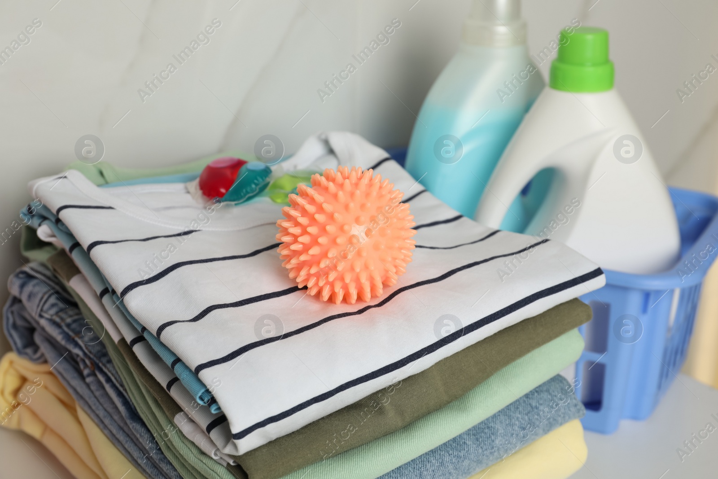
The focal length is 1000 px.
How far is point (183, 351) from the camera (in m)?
0.566
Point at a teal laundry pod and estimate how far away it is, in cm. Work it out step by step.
Location: (249, 182)
Opposite edges: (228, 201), (267, 166)
Apparent span = √((267 − 228)² + (201 − 166)²) = 52 px
Physical span ≈ 3.8 cm
Depth = focal length × physical span ÷ apparent span = 1000 × 3.8 ÷ 52 = 73.1 cm
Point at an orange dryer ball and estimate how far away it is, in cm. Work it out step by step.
Location: (347, 235)
Opposite edges: (286, 267), (407, 204)
Apparent span = √((407 − 286)² + (267 − 204)²) = 136 px
Physical span ≈ 8.2 cm
Depth = focal length × physical span ÷ apparent span = 1000 × 8.2 ÷ 136 = 60.3 cm
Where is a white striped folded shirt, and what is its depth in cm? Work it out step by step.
Location: (275, 317)
Opposite edges: (34, 197), (598, 287)
Apparent span = √((598 − 34)² + (287 − 197)²) = 571 px
Physical span ≈ 35.4 cm
Depth = focal length × physical span ÷ apparent span = 1000 × 35.4 ÷ 571 = 62.0 cm
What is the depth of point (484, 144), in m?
0.801
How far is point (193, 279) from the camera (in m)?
0.620
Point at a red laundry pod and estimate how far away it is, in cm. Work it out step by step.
Location: (220, 176)
Opposite edges: (203, 193), (238, 158)
Apparent span = √((238 − 203)² + (193 − 158)²) = 49 px
Physical span ≈ 3.6 cm
Depth = focal length × physical span ÷ apparent span = 1000 × 3.6 ÷ 49 = 73.5 cm
